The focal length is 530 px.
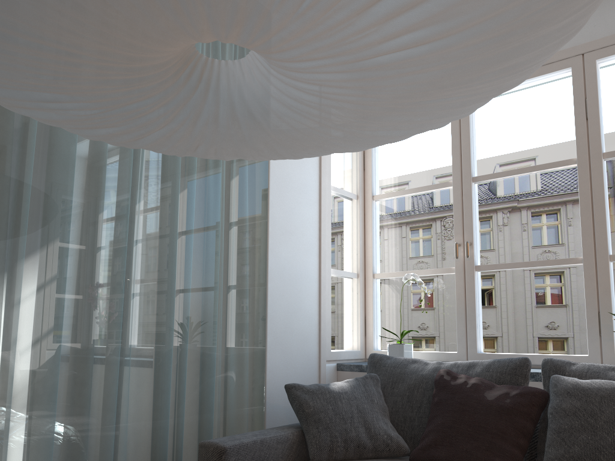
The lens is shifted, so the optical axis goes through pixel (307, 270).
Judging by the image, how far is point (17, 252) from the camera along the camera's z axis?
183 centimetres

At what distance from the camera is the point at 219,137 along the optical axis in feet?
4.23

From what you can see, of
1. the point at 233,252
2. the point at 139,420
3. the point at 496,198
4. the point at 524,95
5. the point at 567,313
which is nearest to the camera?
the point at 139,420

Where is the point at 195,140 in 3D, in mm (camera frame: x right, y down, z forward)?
(-276, -319, 1308)

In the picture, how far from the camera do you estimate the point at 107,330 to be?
2.07 m

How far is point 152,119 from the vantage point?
118cm

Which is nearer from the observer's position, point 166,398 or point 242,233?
point 166,398

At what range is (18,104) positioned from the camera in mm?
1172

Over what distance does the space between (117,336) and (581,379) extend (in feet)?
6.09

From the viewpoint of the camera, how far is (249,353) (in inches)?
105

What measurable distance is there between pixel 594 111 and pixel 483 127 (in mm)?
27679

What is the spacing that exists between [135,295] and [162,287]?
0.45 ft

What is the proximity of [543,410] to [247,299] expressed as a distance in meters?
1.43

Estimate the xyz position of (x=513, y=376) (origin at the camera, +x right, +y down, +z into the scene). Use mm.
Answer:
(893, 457, 2299)

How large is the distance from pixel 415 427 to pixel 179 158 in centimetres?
162

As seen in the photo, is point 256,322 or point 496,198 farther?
point 496,198

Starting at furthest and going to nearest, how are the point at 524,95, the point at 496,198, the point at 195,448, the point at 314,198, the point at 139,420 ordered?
the point at 496,198
the point at 524,95
the point at 314,198
the point at 195,448
the point at 139,420

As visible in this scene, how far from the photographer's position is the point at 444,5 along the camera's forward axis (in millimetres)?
797

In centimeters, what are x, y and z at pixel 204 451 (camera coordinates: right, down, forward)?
(-40, 71, 207)

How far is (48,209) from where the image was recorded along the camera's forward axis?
1923 millimetres

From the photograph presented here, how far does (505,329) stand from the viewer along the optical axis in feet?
190

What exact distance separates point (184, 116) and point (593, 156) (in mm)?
2360

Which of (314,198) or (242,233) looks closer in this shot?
(242,233)
